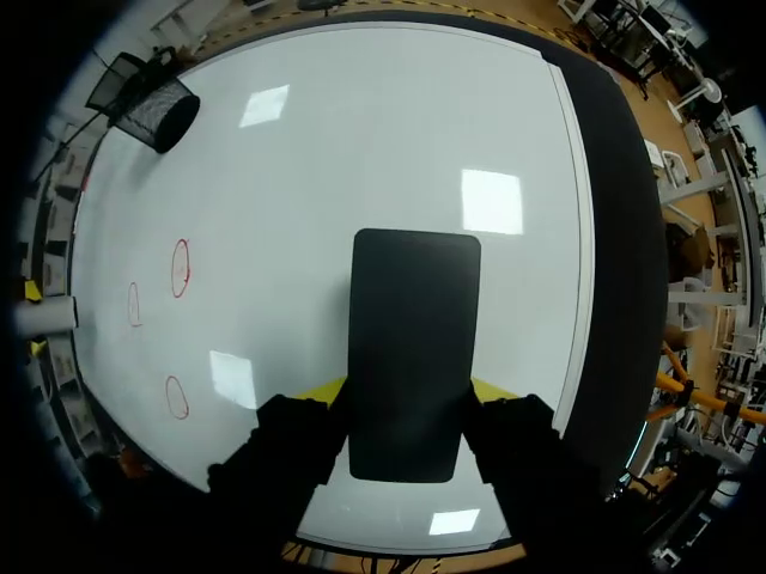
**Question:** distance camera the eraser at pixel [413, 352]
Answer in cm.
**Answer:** 8.9 centimetres

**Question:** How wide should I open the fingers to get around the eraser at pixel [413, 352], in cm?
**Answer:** 4.6 centimetres

